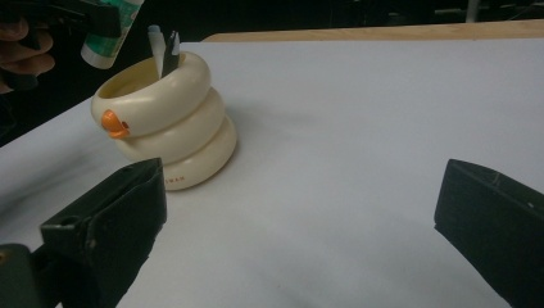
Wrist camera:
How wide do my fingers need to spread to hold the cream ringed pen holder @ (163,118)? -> 92 mm
